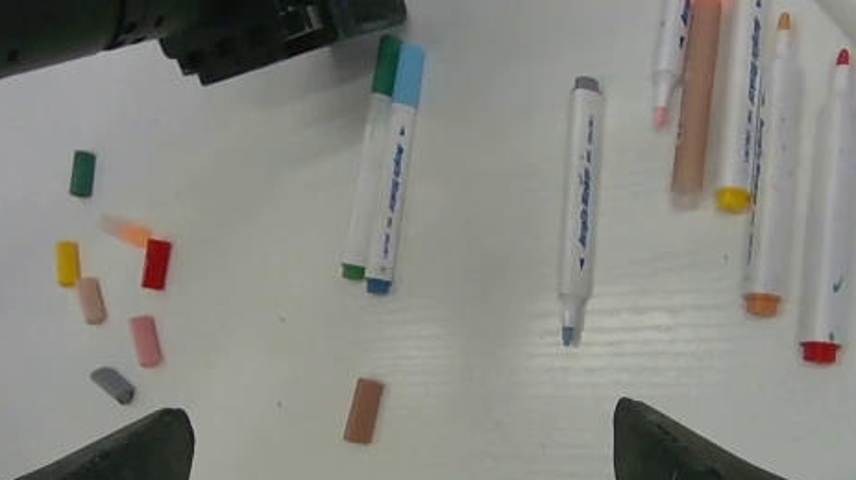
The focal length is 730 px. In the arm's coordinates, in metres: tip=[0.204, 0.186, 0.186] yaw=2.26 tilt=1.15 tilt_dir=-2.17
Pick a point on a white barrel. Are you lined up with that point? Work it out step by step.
White barrel: pixel (834, 172)
Going straight down, the gripper lands at: (641, 444)
Offset right in the picture: about 0.078 m
Offset up in the picture: about 0.091 m
Picture right, in the arm's axes = (cos(yaw), sin(yaw)) = (cos(2.26), sin(2.26)) = (-0.636, 0.772)
Picture up, in the arm's axes = (-sin(yaw), cos(yaw)) = (-0.772, -0.636)
Move = offset right * picture right + offset up * picture up = 0.078 * (-0.636, 0.772) + 0.091 * (-0.772, -0.636) = (-0.120, 0.002) m
Goal = tip + move = (0.204, 0.186) + (-0.120, 0.002) = (0.084, 0.188) m
Distance to move = sqrt((-0.120)^2 + 0.002^2) = 0.120 m
Lined up (within 0.02 m)? 0.120 >= 0.02, so no
